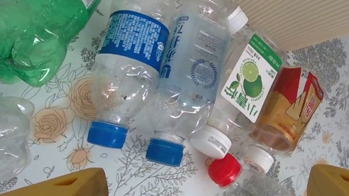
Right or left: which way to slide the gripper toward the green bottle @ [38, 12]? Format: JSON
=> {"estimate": "left"}
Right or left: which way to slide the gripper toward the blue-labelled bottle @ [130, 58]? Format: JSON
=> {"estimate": "left"}
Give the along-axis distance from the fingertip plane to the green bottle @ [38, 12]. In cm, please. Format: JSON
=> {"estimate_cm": 11.9}
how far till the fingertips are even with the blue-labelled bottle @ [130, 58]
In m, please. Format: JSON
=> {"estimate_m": 0.142}
